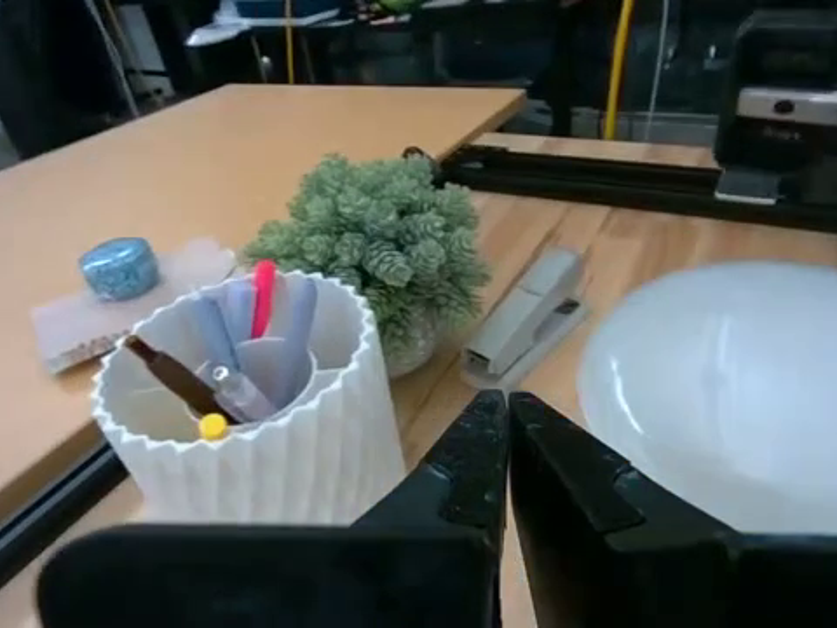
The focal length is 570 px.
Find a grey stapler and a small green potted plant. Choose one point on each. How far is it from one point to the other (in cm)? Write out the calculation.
Grey stapler: pixel (539, 313), depth ≈ 38.2 cm
Small green potted plant: pixel (375, 232), depth ≈ 31.1 cm
Gap across the image ≈ 11.2 cm
Depth gap = 38.2 - 31.1 = 7.1 cm
Straight-line distance = √(gap across the image² + depth gap²) = √(11.2² + 7.1²) = 13.3 cm
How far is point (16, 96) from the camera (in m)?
1.413
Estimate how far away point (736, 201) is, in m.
0.508
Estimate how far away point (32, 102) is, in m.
1.435
